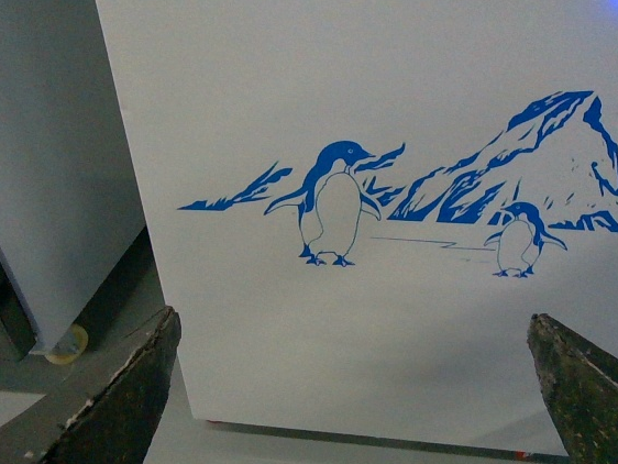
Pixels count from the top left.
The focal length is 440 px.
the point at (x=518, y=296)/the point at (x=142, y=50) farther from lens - the point at (x=518, y=296)
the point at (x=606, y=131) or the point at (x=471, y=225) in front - the point at (x=606, y=131)
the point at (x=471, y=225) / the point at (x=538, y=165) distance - 0.070 m
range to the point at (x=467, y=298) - 0.413 m
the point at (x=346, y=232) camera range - 0.387 m
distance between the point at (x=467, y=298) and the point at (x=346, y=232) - 0.135 m
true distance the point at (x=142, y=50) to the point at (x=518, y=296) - 0.382 m
